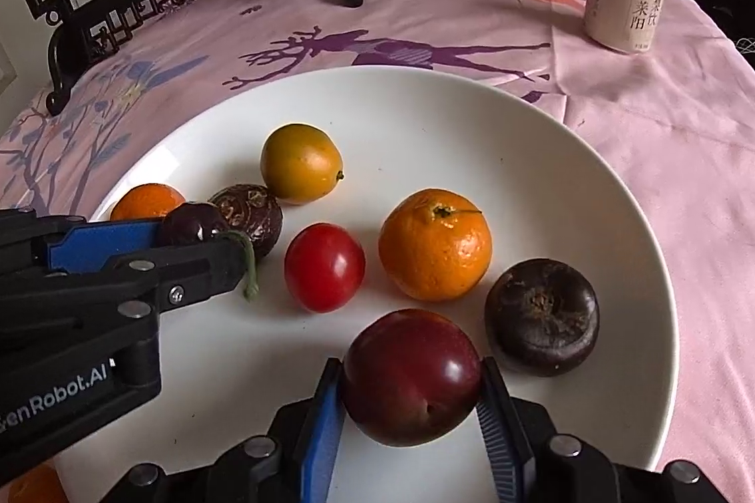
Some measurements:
The red cherry at 412,374 — how wide is it in reality? In cm, please. Round it. -> approx. 4 cm
